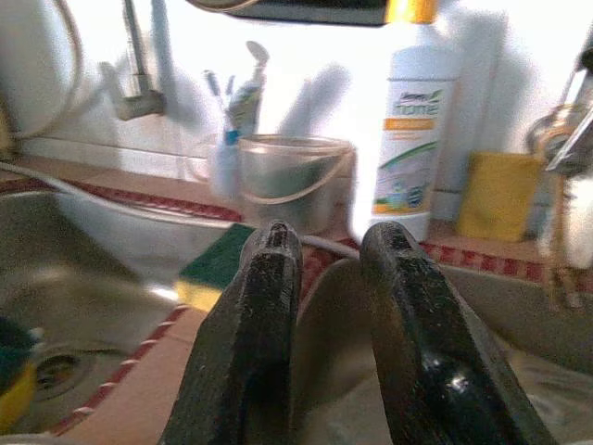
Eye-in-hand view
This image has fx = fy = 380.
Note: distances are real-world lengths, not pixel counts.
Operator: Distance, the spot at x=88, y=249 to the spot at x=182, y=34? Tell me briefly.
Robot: Estimated: 0.332 m.
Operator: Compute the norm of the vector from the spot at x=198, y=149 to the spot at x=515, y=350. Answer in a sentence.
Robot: That's roughly 0.441 m.
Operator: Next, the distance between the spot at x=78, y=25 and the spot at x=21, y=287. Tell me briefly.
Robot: Around 0.376 m.
